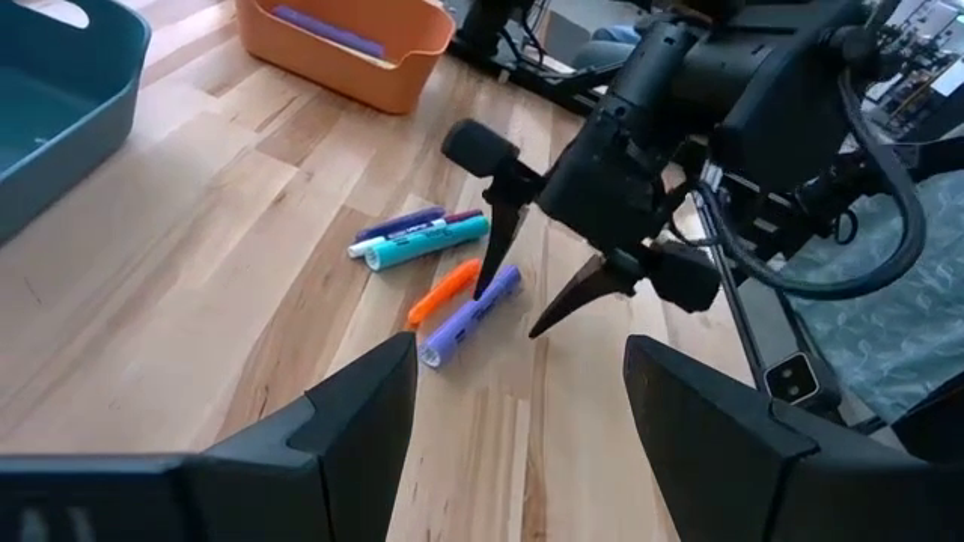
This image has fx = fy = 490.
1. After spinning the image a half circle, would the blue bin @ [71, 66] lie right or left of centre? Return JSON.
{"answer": "right"}
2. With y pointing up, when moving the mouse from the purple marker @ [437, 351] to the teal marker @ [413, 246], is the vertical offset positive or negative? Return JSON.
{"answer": "positive"}
